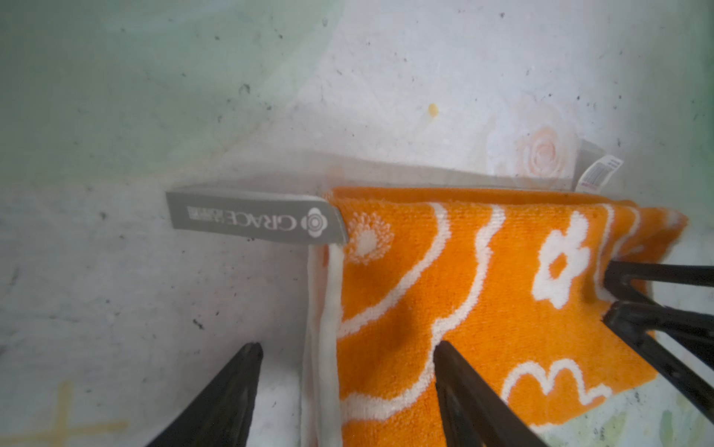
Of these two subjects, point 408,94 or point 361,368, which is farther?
point 408,94

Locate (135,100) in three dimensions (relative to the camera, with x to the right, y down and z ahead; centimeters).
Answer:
(-6.8, -3.4, 8.0)

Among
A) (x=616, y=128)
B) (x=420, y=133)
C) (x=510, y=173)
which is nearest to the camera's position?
(x=420, y=133)

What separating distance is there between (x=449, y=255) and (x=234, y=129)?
9.4 centimetres

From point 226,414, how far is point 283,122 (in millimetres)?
91

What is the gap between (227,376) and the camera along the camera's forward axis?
76 mm

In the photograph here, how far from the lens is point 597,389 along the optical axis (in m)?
0.157

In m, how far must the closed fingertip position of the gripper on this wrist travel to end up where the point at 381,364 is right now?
0.014

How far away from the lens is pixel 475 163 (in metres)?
0.135

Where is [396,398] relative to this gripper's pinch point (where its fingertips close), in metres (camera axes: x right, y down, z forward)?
(0.020, 0.017, 0.005)

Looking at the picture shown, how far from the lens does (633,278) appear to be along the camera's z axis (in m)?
0.162

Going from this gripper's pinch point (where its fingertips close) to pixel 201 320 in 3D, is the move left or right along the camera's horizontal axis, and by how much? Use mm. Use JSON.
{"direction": "left", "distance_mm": 52}

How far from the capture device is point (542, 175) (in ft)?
0.510

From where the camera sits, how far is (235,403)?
2.99 inches

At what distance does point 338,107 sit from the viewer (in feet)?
0.345

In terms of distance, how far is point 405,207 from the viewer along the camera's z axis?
0.294 ft

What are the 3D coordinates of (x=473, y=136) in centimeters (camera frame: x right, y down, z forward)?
(6.7, -3.9, 13.3)

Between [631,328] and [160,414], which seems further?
[631,328]

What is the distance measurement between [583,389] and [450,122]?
0.557 feet

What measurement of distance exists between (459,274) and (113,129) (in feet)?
0.436

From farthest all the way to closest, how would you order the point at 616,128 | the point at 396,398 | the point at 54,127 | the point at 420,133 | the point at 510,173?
1. the point at 616,128
2. the point at 510,173
3. the point at 420,133
4. the point at 396,398
5. the point at 54,127

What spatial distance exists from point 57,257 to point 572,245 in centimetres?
21.8

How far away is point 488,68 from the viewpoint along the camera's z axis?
0.134m

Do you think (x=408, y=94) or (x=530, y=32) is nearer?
(x=408, y=94)

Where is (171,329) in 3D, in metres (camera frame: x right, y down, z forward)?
(-0.061, 0.037, 0.087)

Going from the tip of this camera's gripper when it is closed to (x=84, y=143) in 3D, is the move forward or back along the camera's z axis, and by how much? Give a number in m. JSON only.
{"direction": "back", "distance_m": 0.018}

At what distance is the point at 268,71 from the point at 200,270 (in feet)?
0.239
